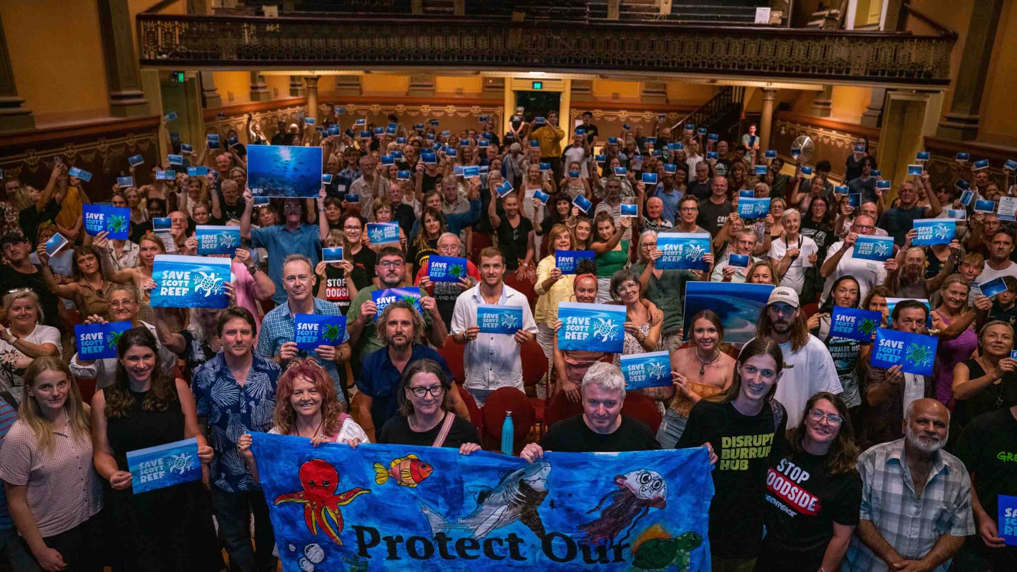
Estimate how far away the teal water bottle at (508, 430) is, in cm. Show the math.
Edge pixels: (508, 411), (507, 455)
True span ≈ 22.1 cm
Span in pixels = √((508 − 507)² + (455 − 411)²) = 44 px
Focal length ≈ 700 px
Distance = focal length × true span ÷ span in pixels = 700 × 22.1 ÷ 44 = 351.6 cm
